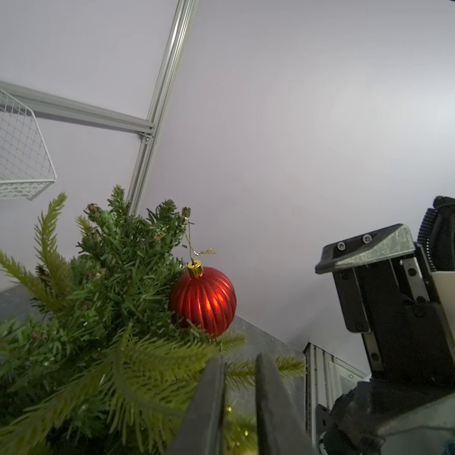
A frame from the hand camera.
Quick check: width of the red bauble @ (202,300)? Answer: 5.3 centimeters
